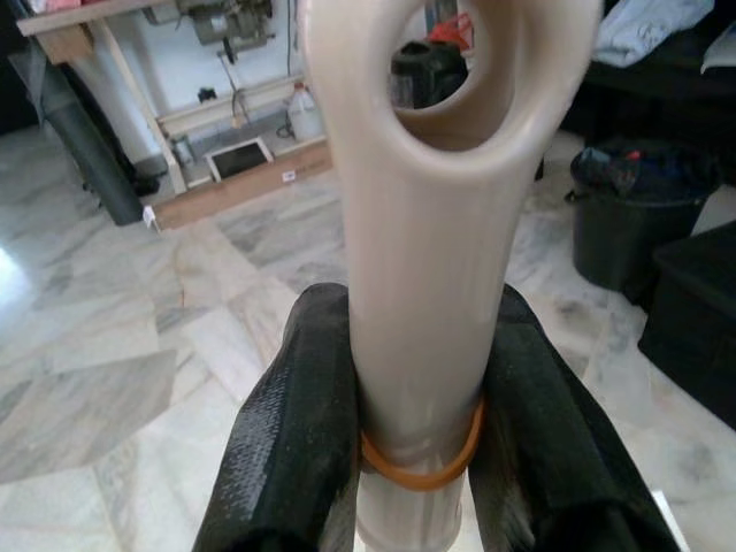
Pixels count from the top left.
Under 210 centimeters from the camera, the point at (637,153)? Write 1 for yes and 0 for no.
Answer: 1
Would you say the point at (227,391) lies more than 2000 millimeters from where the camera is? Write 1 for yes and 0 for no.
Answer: 0
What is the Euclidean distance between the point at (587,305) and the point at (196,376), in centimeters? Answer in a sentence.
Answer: The straight-line distance between the point at (587,305) and the point at (196,376) is 92.7 centimeters.
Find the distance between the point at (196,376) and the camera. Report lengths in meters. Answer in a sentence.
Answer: The camera is separated from the point at (196,376) by 1.106 meters.
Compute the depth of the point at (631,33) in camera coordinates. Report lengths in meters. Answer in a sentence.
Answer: In camera coordinates, the point at (631,33) has a depth of 0.984 meters.
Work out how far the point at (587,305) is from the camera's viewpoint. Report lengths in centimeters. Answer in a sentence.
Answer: The estimated depth of the point at (587,305) from the camera is 107.1 centimeters.
